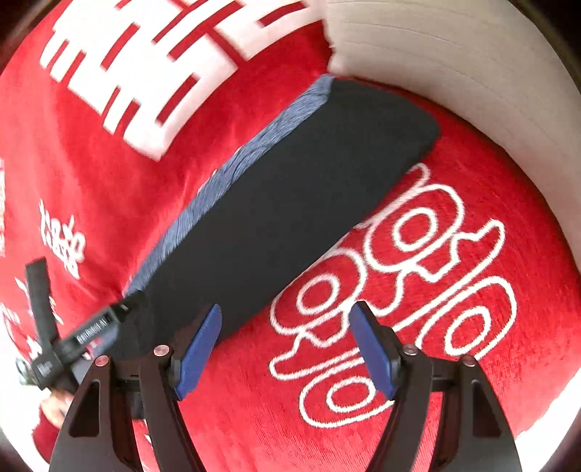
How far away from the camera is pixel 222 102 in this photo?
23.2 centimetres

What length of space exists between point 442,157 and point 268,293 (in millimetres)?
174

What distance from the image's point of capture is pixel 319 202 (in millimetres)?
169

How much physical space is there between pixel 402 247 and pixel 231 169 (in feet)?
0.615

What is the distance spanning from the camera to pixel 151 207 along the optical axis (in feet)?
1.013

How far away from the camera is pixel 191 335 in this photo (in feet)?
0.266

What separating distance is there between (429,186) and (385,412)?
159mm

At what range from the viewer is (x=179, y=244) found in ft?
0.804

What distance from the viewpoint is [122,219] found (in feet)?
0.958

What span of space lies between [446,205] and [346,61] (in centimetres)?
20.1

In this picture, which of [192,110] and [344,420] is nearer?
[344,420]

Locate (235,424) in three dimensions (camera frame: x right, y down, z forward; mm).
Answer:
(-47, 165, 156)

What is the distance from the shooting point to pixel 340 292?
0.482ft

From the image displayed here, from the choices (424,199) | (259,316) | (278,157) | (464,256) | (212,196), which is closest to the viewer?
(464,256)

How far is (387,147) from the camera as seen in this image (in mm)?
150

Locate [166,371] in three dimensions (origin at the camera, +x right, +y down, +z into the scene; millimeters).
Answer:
(-43, 45, 63)

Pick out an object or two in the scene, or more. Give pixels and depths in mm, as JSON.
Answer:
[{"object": "pants", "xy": [290, 203], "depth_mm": 183}]

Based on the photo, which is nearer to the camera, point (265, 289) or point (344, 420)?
point (344, 420)
